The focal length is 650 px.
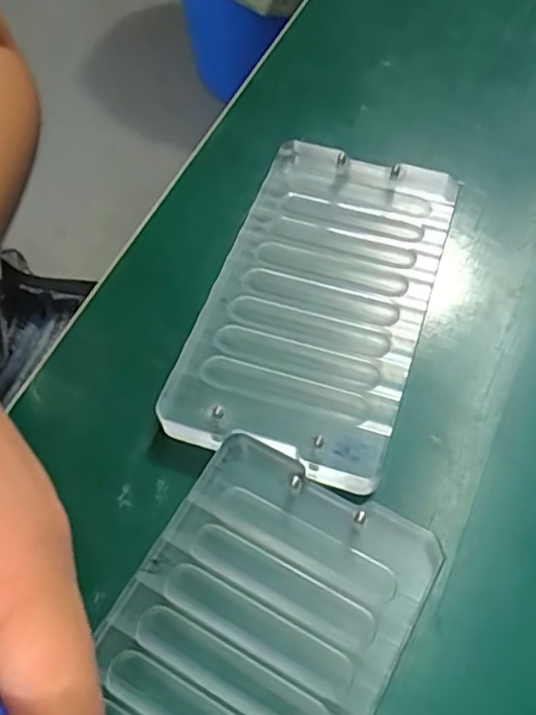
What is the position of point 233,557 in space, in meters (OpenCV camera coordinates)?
(-0.009, 0.053, 0.169)

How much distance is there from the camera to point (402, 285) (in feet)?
0.70

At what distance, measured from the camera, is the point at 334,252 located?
8.78 inches

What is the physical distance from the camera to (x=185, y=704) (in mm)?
150

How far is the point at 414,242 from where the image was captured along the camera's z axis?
22.2 centimetres

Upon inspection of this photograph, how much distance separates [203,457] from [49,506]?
68 millimetres

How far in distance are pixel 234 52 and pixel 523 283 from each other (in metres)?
1.07

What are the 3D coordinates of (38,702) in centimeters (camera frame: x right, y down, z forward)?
(-4.2, 6.3, 11.7)

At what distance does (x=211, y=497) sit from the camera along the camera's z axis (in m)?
0.18

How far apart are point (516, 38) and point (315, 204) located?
146mm

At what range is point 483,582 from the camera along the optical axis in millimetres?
173

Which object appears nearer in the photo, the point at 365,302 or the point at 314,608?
the point at 314,608

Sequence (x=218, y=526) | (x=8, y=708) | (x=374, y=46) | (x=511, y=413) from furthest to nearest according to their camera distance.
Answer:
(x=374, y=46) > (x=511, y=413) > (x=218, y=526) > (x=8, y=708)

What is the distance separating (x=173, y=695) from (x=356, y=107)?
23.0 cm

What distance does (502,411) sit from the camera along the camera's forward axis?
0.20 m

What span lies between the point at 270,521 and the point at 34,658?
0.07 m

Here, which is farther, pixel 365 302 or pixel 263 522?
pixel 365 302

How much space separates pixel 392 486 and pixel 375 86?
0.590 feet

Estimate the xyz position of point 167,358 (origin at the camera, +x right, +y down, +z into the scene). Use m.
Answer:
(-0.033, 0.001, 0.212)

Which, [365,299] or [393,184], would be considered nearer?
[365,299]

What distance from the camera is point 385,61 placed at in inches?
11.23

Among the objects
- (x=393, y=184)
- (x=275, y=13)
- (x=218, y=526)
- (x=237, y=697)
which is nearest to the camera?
(x=237, y=697)

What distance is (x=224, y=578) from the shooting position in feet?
0.54
